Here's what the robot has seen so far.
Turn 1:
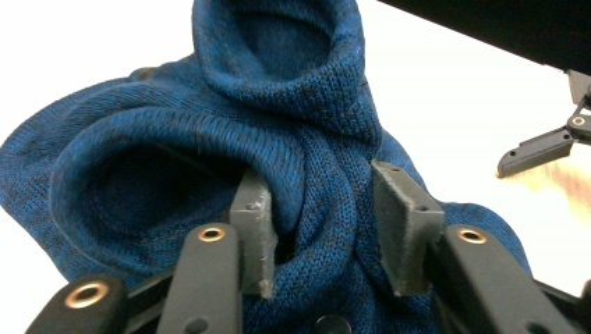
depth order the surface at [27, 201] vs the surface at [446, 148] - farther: the surface at [446, 148]
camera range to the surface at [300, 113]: 9.5 cm
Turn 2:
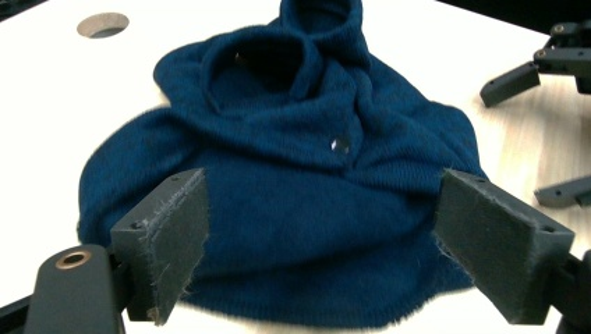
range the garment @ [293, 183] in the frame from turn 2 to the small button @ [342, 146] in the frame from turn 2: 3.8 cm
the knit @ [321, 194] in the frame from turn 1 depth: 9.9 cm
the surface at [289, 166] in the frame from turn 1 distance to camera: 9.4 cm
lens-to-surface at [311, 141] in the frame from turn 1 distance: 10.5 cm
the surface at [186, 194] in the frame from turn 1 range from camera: 12.6 cm
